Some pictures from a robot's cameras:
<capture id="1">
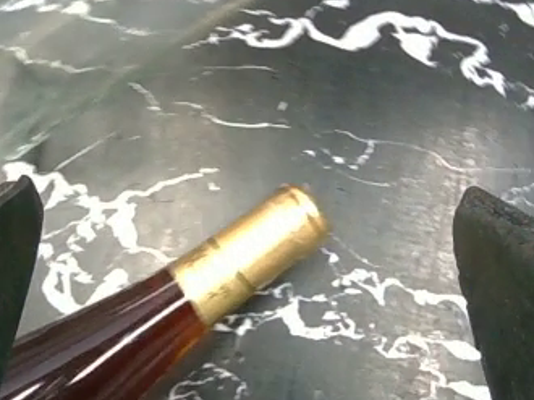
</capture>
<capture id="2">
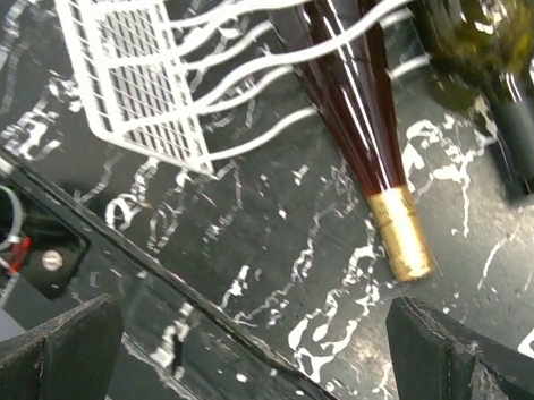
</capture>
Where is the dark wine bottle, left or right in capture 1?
left
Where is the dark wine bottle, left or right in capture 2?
right
